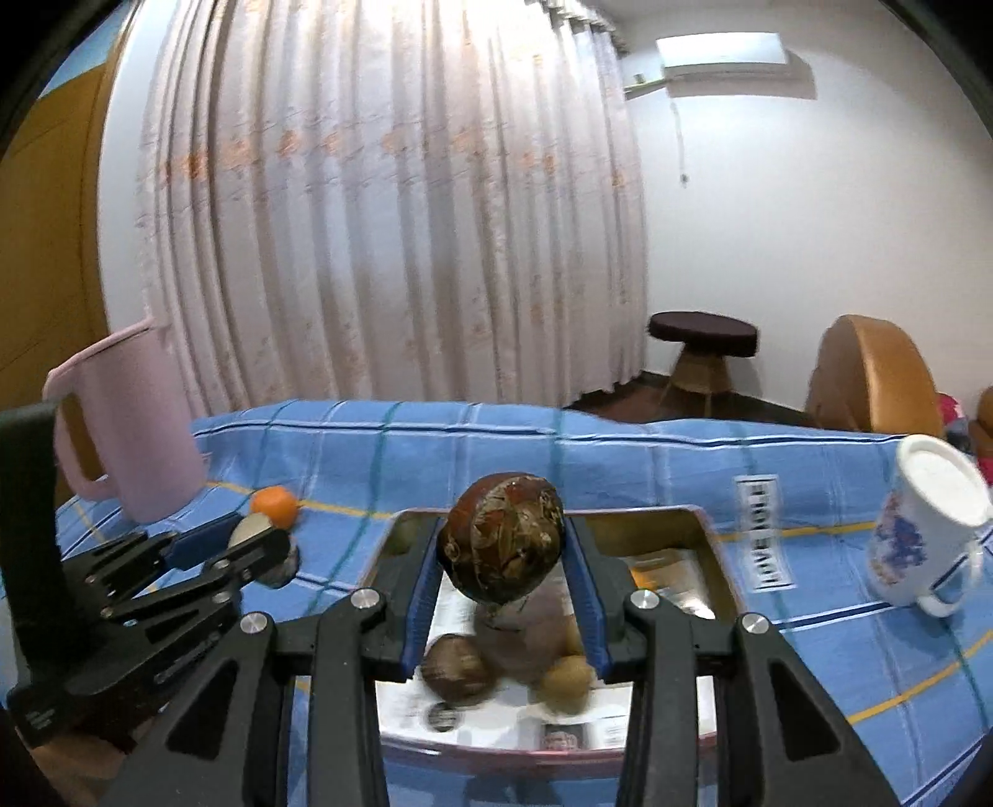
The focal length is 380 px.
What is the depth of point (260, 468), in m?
0.35
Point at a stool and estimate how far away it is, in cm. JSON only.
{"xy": [708, 337], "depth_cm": 158.6}
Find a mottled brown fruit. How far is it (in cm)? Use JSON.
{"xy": [501, 536], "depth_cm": 10.0}
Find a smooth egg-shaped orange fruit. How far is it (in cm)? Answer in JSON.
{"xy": [277, 503], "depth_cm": 28.3}
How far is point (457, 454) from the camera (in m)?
0.31
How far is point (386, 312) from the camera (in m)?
1.16
